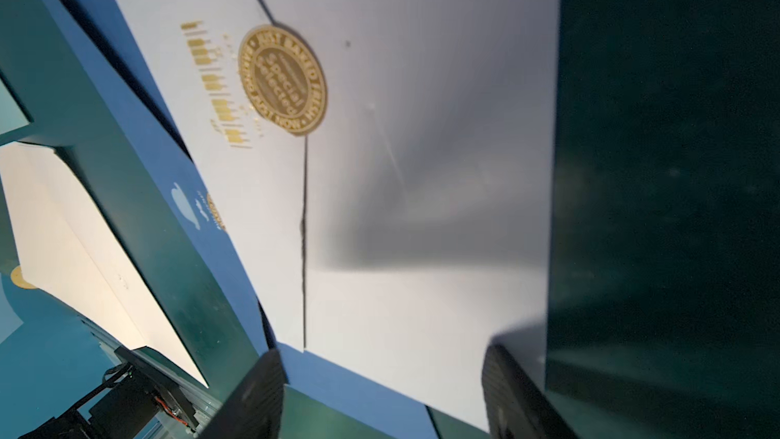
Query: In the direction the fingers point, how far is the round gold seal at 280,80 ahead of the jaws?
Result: about 26 millimetres
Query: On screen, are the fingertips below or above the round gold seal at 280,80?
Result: below
